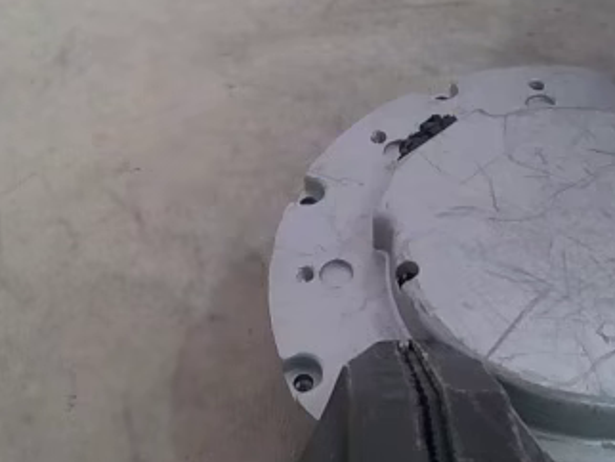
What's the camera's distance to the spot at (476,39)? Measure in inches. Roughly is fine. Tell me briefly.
It's roughly 8 in from the lens.
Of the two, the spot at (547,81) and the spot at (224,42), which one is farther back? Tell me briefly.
The spot at (224,42), by depth.
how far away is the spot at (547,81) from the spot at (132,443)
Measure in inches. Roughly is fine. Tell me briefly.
It's about 4 in.
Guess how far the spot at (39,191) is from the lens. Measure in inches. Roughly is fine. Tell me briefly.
I'd say 6 in.
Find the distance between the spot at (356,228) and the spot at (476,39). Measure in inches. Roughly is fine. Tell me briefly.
I get 4 in.
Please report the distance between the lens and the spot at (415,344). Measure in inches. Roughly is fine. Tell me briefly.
About 4 in from the camera.
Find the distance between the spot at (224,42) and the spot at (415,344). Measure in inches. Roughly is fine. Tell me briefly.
Just about 5 in.
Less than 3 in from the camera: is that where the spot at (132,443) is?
no
